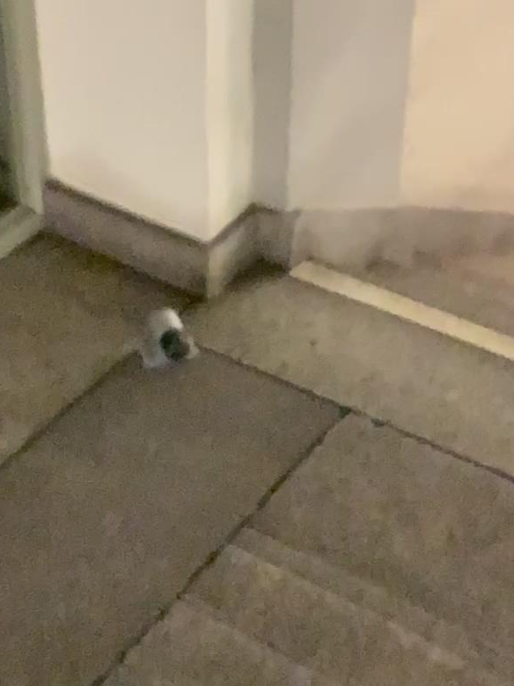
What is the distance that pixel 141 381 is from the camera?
7.37 ft

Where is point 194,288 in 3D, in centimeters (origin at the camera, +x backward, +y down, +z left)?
(-243, -9, 11)

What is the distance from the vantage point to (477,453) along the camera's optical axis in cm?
212

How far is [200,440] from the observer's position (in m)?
2.14

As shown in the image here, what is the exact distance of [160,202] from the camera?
7.81 ft

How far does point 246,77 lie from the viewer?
7.42ft

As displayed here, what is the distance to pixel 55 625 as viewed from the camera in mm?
1851

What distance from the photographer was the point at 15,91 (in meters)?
2.39

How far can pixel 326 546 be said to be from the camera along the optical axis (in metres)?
1.97

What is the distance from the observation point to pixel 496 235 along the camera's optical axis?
138 inches
